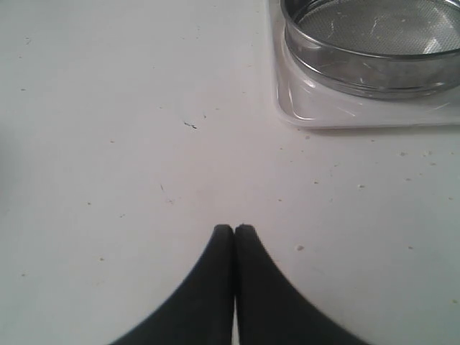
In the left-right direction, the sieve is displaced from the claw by 14.0 cm to the right.
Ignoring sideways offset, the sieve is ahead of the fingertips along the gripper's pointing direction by 18.2 cm.
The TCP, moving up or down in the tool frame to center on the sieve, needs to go 4.8 cm up.
